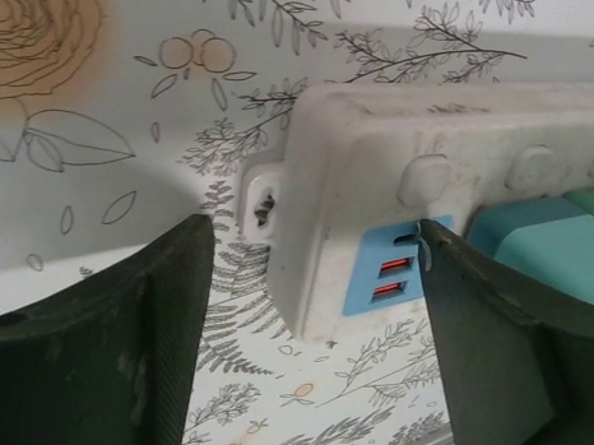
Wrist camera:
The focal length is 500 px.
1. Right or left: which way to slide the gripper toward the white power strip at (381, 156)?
right
